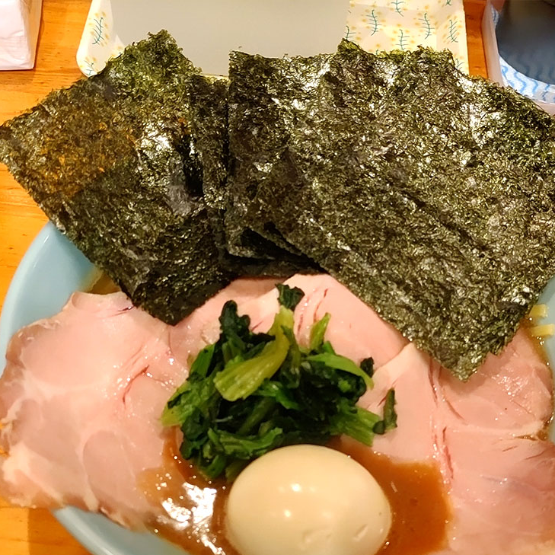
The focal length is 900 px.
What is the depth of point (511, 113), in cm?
36.9
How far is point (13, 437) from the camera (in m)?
0.304
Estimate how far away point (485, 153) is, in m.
0.365
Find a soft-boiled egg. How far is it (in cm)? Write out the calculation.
Position in the image: (307, 512)
Edge pixels: (226, 508), (390, 518)
Size in the image = √((390 − 226)² + (518 − 508)²) = 164 px
True size ≈ 5.4 cm
Depth = focal length × true size / size in the image = 900 × 5.4 / 164 = 29.6 cm
